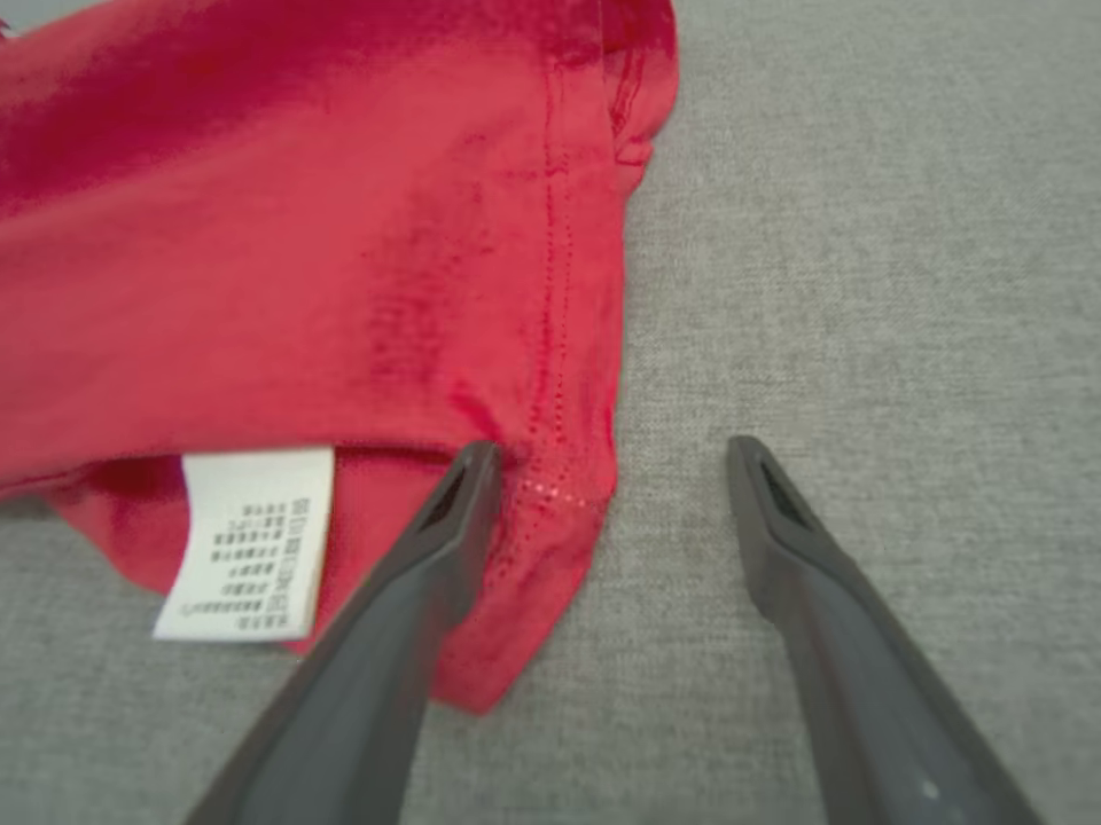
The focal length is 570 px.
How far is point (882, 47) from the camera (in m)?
0.178
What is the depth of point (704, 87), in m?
0.176
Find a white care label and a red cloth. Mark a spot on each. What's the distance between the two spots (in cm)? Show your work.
White care label: pixel (241, 599), depth ~ 9.0 cm
Red cloth: pixel (241, 213), depth ~ 14.3 cm
Gap in the image plane ~ 8.7 cm
Depth gap = 14.3 - 9.0 = 5.3 cm
Total distance = sqrt(gap in the image plane**2 + depth gap**2) = sqrt(8.7**2 + 5.3**2) = 10.2 cm
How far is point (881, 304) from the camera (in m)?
0.117
